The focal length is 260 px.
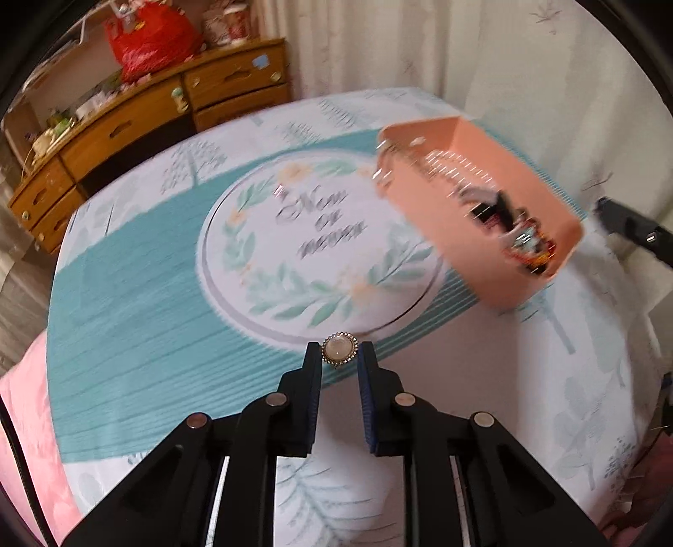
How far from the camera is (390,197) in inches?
8.07

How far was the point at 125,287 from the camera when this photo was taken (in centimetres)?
17.1

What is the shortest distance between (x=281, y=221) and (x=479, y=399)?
0.191 meters

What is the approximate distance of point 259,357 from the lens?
147 mm

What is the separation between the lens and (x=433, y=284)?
16.9 cm

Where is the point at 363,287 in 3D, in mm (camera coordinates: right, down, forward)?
(19, 1, 169)

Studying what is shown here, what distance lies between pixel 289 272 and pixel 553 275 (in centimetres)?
17.7

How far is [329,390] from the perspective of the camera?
0.453 feet

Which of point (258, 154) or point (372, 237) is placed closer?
point (372, 237)

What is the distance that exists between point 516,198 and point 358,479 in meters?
0.274

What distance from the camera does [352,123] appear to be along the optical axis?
280 mm

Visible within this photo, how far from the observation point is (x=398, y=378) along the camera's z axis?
9.2cm

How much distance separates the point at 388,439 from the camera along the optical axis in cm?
6.6

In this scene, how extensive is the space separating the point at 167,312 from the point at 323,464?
147 millimetres

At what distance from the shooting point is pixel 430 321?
0.514ft

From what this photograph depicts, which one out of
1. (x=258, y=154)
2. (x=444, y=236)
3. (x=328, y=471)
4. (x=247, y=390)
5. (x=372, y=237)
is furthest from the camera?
(x=258, y=154)

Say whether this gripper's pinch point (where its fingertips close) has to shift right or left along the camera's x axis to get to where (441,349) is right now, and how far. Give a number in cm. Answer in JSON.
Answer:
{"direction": "right", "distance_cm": 6.6}

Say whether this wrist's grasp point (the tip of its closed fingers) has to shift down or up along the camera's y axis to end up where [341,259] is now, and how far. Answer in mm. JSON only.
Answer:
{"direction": "up", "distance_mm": 53}

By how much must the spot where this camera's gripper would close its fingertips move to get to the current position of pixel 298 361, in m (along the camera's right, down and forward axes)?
(-0.021, 0.010, 0.016)

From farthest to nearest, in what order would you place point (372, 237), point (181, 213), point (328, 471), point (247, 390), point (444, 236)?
point (181, 213) > point (372, 237) > point (444, 236) > point (247, 390) > point (328, 471)

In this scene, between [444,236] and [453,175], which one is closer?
[444,236]

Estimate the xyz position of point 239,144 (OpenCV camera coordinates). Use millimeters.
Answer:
(-116, -171, 265)

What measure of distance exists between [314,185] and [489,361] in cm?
19.9

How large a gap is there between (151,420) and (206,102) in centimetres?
88.1

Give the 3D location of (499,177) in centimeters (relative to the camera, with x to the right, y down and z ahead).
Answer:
(17.1, -11.2, 21.2)

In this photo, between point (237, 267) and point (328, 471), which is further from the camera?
point (237, 267)

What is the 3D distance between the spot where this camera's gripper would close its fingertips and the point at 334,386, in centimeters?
2.4
